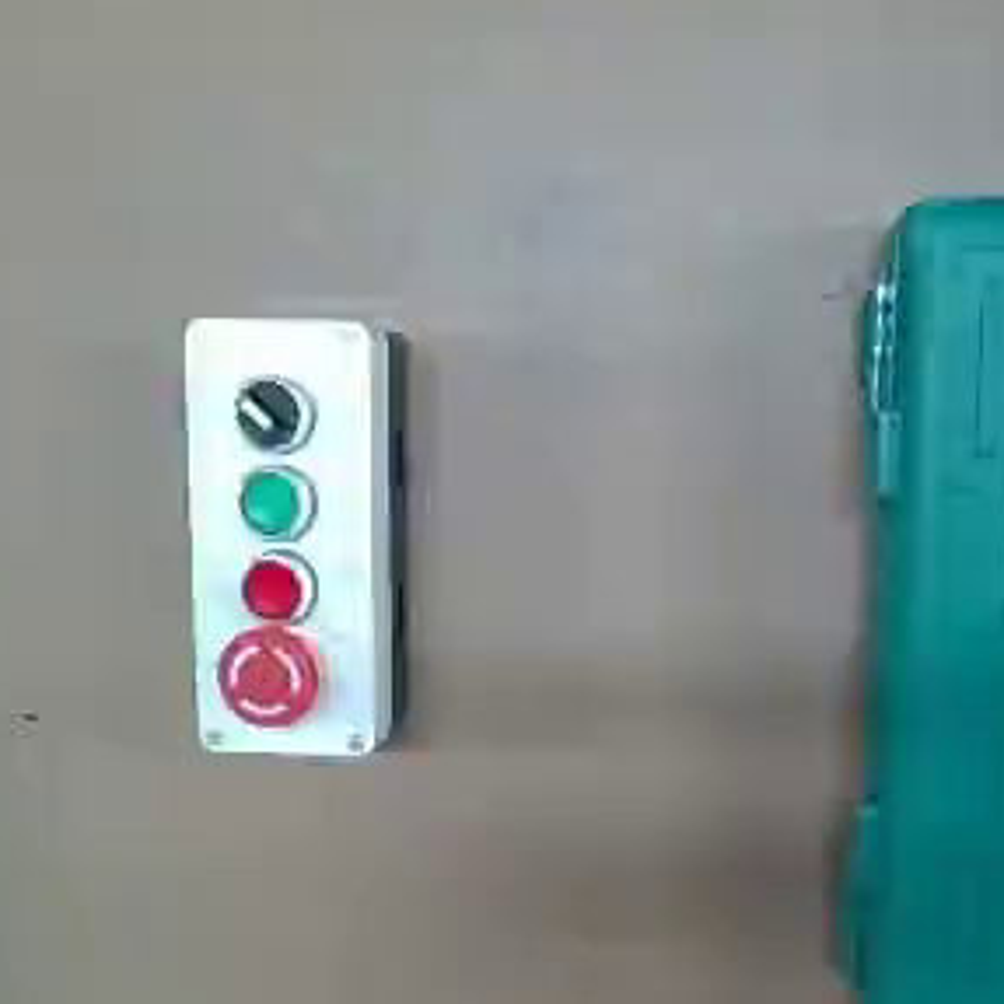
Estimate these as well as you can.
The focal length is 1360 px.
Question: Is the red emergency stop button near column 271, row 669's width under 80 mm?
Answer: yes

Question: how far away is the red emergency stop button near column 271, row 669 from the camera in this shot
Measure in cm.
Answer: From the viewpoint of this photo, the red emergency stop button near column 271, row 669 is 52 cm away.

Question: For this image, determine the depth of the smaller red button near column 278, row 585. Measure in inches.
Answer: Measured from the camera, the smaller red button near column 278, row 585 is 20 in away.

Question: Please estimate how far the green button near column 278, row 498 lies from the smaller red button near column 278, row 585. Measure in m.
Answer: Straight-line distance, the green button near column 278, row 498 to the smaller red button near column 278, row 585: 0.03 m.

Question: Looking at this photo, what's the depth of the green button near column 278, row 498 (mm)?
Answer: The distance between the lens and the green button near column 278, row 498 is 515 mm.

